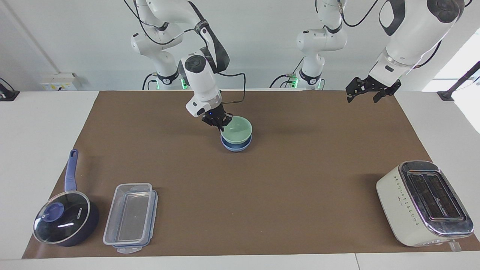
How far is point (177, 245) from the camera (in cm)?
80.0
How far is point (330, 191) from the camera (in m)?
0.923
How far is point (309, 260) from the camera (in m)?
0.776
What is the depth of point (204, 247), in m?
0.797
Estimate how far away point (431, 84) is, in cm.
210.9
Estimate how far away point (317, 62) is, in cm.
121.7
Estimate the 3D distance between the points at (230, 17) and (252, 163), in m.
1.083
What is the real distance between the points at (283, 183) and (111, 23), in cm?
153.8
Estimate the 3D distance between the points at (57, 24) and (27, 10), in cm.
15.4
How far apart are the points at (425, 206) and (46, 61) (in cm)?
241.6
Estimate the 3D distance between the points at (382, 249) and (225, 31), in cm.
152.3
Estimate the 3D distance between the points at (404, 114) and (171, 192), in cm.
118.6
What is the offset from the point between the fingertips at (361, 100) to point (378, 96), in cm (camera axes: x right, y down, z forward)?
4.6, -1.0, -2.1
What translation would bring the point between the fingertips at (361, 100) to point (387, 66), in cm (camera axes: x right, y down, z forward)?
-3.8, -5.8, -19.6
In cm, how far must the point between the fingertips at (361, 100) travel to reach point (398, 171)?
28.1
